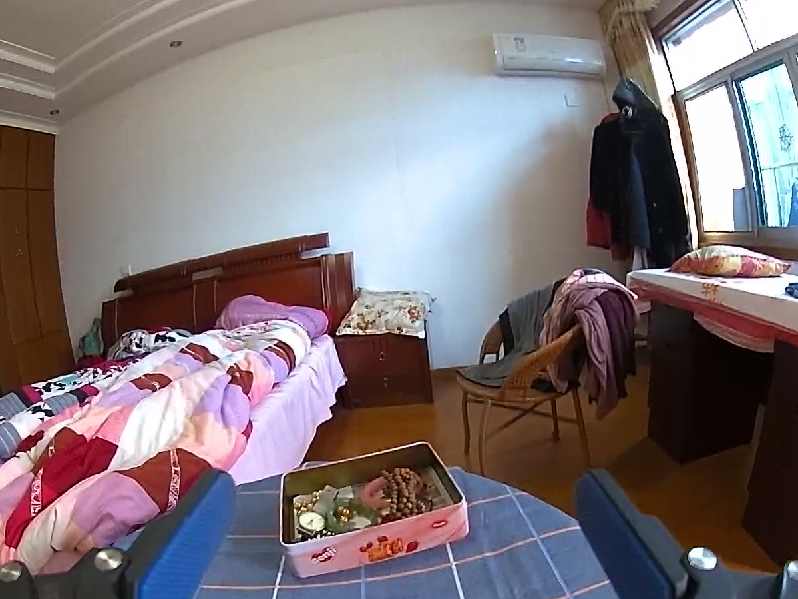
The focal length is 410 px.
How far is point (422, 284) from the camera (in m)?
2.615
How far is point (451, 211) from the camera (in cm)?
249.9
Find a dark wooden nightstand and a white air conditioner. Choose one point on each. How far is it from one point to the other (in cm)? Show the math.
Dark wooden nightstand: at (389, 372), depth ≈ 238.8 cm
White air conditioner: at (518, 52), depth ≈ 207.0 cm
Offset in the image plane ≈ 226.3 cm
Depth offset = 238.8 − 207.0 = 31.8 cm
Straight-line distance = √(offset in the image plane² + depth offset²) = √(226.3² + 31.8²) = 228.5 cm
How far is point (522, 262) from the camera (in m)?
2.553
